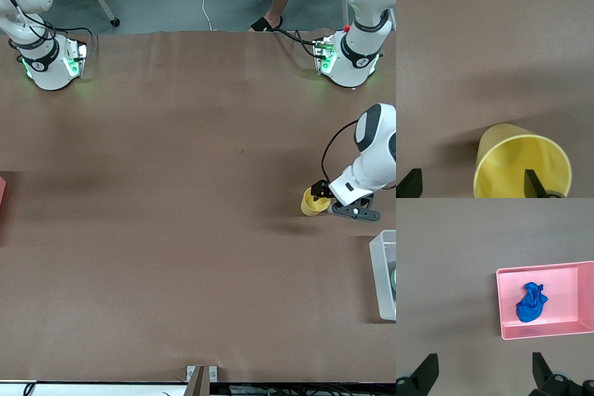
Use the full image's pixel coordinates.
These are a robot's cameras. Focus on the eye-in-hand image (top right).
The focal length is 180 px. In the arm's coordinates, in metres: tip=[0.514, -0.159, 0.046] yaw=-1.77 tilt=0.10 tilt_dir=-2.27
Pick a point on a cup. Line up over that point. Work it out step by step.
Cup: at (520, 171)
Where the gripper would land: (472, 180)
Offset right in the picture ~ 0.054 m
Offset up in the picture ~ -0.011 m (measured parallel to the ground, though from here the point appears above the landing spot)
Picture right, in the arm's axes = (cos(yaw), sin(yaw)) = (cos(-1.77), sin(-1.77)) = (-0.198, -0.980)
Picture up, in the arm's axes = (-sin(yaw), cos(yaw)) = (0.980, -0.198)
Move = offset right * picture right + offset up * picture up = 0.054 * (-0.198, -0.980) + (-0.011) * (0.980, -0.198) = (-0.021, -0.051) m
Goal = tip + move = (0.514, -0.159) + (-0.021, -0.051) = (0.493, -0.210) m
Distance to move = sqrt((-0.021)**2 + (-0.051)**2) = 0.055 m
Already lined up (within 0.02 m)? 0.055 >= 0.02, so no
